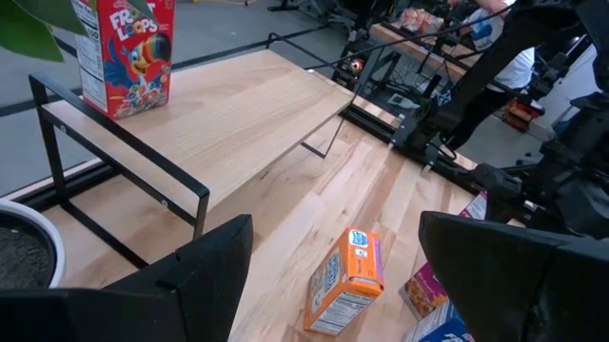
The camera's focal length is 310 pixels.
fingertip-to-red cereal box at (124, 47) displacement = left by 17.6 centimetres; up by 6.8 centimetres; forward by 20.1 centimetres
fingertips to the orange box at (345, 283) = 21.4 centimetres
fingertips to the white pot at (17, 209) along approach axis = 10.5 centimetres
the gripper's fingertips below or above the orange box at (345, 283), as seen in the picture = above
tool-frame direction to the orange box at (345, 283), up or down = down
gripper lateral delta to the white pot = left by 22.4 centimetres
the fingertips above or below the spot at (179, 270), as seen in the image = above
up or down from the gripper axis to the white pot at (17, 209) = down
